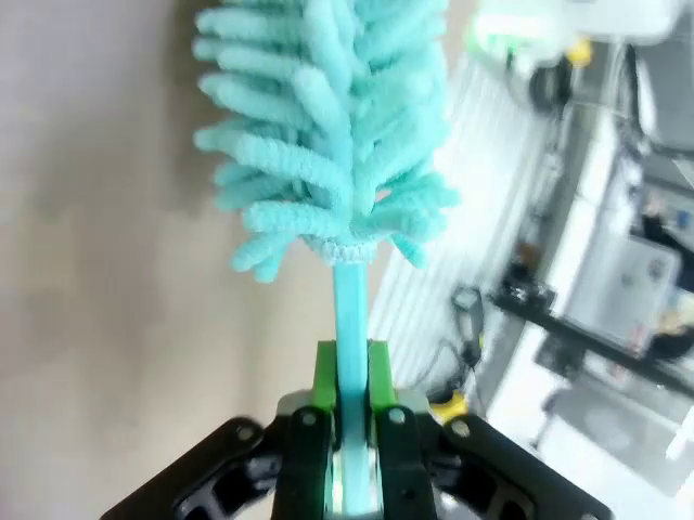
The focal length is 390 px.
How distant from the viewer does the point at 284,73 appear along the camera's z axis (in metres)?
0.118

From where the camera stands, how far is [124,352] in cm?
17.4

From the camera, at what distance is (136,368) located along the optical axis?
181 mm

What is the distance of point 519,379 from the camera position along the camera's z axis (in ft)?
2.429

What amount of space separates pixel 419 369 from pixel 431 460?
565mm

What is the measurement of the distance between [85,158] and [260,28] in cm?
8.8

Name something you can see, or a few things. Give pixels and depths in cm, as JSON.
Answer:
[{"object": "handle", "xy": [348, 314], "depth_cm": 12.7}]

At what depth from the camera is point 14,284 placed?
0.416 feet

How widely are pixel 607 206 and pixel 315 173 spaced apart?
84.7 centimetres

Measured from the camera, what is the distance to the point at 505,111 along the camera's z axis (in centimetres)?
54.3

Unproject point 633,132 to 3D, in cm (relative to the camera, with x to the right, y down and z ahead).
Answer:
(62.8, -29.3, 66.8)

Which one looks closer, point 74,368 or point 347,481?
point 347,481

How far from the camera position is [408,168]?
128mm

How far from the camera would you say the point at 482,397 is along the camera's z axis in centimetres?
73.9

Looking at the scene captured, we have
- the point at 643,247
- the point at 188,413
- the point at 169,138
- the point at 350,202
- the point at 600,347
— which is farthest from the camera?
the point at 643,247

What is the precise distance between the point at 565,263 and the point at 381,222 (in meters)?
0.681

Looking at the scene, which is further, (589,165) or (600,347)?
(589,165)

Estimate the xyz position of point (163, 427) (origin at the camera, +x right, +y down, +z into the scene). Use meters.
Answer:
(-0.110, 0.096, 0.204)
